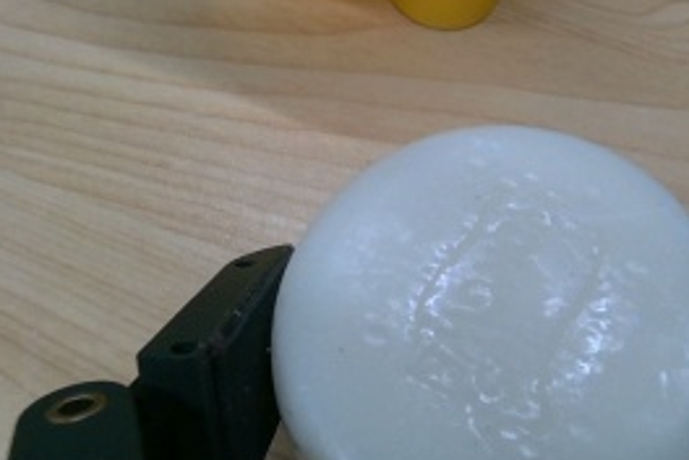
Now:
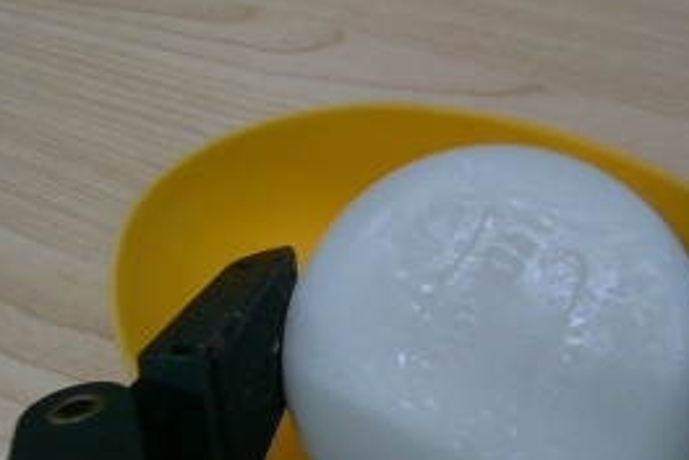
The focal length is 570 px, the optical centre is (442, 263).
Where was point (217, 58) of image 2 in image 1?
out of view
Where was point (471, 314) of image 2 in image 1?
moved
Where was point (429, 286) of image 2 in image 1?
moved
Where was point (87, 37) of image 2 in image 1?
out of view
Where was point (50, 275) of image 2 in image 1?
out of view
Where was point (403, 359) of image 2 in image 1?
moved
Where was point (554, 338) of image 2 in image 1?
moved
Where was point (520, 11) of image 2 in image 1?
out of view
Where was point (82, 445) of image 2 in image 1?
on the gripper
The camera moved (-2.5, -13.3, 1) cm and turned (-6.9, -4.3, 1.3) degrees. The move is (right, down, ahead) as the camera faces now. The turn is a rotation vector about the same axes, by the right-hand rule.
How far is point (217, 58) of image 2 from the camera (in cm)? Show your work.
In image 1: out of view, so can't triangulate
Depth ≈ 18.1 cm
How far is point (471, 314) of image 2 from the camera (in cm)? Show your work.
In image 1: it moved, so can't triangulate
Depth ≈ 7.0 cm
